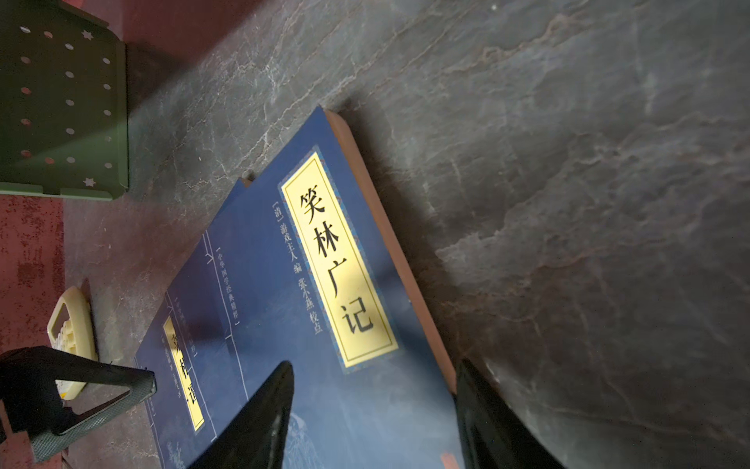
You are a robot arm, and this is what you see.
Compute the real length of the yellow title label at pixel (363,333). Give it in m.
0.090 meters.
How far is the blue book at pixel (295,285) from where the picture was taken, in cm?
13.6 centimeters.
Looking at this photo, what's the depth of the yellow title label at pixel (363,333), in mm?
114 millimeters.
